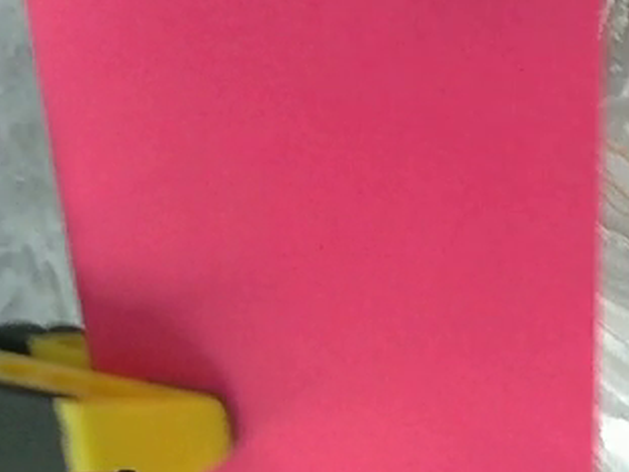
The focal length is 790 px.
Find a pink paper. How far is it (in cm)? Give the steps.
Position in the image: (330, 167)
Edges: (87, 325), (593, 325)
Apparent size = 593 − 87 = 506 px
Actual size ≈ 12.7 cm
Depth = focal length × actual size ÷ apparent size = 790 × 12.7 ÷ 506 = 19.8 cm
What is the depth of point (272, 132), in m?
0.186
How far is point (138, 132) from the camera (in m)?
0.193
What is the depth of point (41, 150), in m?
0.522
